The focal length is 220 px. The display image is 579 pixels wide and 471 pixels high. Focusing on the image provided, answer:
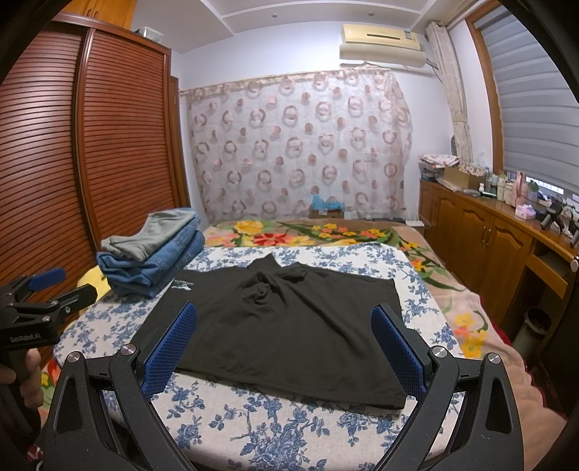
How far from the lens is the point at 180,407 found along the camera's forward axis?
182 mm

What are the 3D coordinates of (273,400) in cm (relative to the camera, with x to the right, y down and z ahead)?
(-1.1, 17.5, 19.8)

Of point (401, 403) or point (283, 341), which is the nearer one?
point (401, 403)

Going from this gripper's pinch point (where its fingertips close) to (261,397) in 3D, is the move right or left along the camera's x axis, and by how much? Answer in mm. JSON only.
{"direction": "left", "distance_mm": 26}

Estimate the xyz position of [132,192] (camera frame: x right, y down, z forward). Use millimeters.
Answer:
(-789, -251, 959)

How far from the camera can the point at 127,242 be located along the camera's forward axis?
1.258 ft

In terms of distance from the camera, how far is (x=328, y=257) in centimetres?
49.4

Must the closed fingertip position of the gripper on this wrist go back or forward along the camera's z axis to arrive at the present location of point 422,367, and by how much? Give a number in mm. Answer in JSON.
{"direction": "back", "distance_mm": 70}

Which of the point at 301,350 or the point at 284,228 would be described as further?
the point at 284,228

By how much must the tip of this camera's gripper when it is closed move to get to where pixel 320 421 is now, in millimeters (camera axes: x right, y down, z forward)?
(37, 147, 39)

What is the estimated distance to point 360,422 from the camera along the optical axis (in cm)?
15.9

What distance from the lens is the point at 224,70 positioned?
1810 millimetres

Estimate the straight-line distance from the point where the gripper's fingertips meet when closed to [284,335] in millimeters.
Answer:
180

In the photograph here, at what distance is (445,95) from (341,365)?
2.685 meters

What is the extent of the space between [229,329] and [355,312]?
189mm

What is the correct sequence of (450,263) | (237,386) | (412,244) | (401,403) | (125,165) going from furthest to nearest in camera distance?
(450,263) > (412,244) > (125,165) > (237,386) > (401,403)

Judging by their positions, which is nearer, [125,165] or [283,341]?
[283,341]

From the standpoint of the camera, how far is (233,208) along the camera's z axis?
2362 millimetres

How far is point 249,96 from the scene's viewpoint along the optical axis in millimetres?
1891

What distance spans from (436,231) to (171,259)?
6.718 ft

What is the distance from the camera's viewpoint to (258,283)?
400 millimetres

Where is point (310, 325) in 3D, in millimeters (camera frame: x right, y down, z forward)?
(39, 120, 295)

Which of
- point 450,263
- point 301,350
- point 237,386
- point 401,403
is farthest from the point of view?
point 450,263

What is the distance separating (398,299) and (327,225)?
1.196 m

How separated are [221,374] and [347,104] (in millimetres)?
2240

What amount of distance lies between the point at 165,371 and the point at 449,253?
1.958m

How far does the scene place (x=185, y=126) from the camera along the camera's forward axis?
6.800 feet
